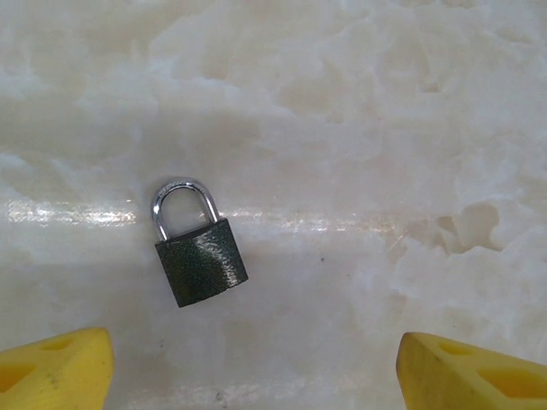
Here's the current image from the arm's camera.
Want the silver shackle closer to the image centre? Push it from which side, left or right? Return JSON.

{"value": "left"}

Scanning sideways across the image, starting from which edge, right or left, would the silver shackle turn up sooner? Return JSON.

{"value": "left"}

If this photo were flipped upside down, would the padlock appear above the silver shackle? Return JSON.

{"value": "yes"}

